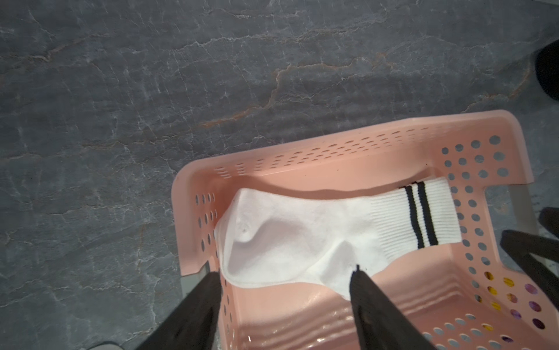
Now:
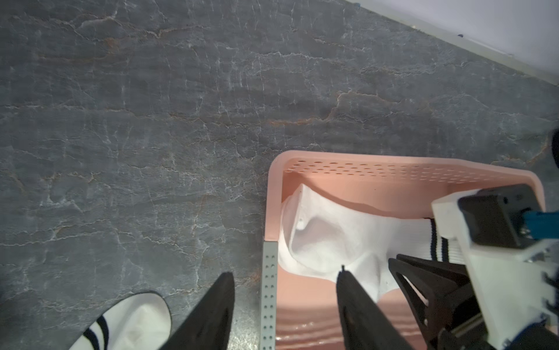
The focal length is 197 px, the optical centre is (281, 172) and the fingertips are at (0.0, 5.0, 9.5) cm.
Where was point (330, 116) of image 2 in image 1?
[271, 101]
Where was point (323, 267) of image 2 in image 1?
[281, 275]
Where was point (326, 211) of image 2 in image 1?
[282, 209]
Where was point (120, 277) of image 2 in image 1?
[66, 336]
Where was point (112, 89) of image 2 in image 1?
[7, 133]
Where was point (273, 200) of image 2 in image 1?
[181, 227]
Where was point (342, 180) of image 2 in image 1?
[297, 169]
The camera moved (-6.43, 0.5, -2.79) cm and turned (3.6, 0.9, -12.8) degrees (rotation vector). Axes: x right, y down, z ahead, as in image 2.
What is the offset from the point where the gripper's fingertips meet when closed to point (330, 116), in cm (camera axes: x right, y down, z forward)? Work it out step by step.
Same point in image 1: (271, 101)
Lens distortion: small
Corrected for the turn = (271, 101) rotated by (-3.6, -0.9, 12.8) degrees = (282, 114)
Parallax in x = 282 − 330 = -48 px
Pixels from centre = 282 − 281 = 1 px
Depth = (focal length × move right − pixels from centre × move ahead) / parallax = (197 × (-6.43) − 1 × (-2.79)) / (-48) = (-1266.71 − (-2.79)) / (-48) = -1263.92 / (-48) = 26.3 cm
Right of the camera ≈ 6.5 cm
Down from the camera ≈ -7.0 cm
Offset = (right, down, depth) − fingertips = (6.5, -7.0, 26.3) − (0.0, 5.0, 9.5) = (6.5, -12.0, 16.8) cm
Between the fingers? no
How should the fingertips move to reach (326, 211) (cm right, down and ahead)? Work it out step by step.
Same point in image 1: (282, 209)
Lens distortion: small
Corrected for the turn = (282, 209) rotated by (-3.6, -0.9, 12.8) degrees = (269, 221)
Parallax in x = 269 − 326 = -57 px
Pixels from centre = 269 − 281 = -12 px
Depth = (focal length × move right − pixels from centre × move ahead) / parallax = (197 × (-6.43) − (-12) × (-2.79)) / (-57) = (-1266.71 − 33.48) / (-57) = -1300.19 / (-57) = 22.8 cm
Right of the camera ≈ 5.2 cm
Down from the camera ≈ 4.2 cm
Offset = (right, down, depth) − fingertips = (5.2, 4.2, 22.8) − (0.0, 5.0, 9.5) = (5.2, -0.8, 13.3) cm
Between the fingers? no
